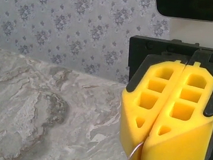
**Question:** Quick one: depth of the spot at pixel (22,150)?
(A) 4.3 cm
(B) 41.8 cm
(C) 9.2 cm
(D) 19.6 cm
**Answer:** (B)

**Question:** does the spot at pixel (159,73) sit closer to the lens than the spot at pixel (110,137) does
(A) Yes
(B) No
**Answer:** (A)

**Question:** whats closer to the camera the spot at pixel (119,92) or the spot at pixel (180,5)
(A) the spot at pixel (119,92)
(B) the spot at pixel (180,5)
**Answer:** (B)

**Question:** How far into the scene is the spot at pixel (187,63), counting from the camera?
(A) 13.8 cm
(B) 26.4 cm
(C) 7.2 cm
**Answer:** (A)

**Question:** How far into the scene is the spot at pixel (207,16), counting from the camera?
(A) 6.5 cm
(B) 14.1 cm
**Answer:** (B)

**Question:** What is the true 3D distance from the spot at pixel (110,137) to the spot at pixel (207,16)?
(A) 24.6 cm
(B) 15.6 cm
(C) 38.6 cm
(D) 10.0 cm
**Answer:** (C)

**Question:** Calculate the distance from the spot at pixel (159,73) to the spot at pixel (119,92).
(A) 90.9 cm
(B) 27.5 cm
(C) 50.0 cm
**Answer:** (C)

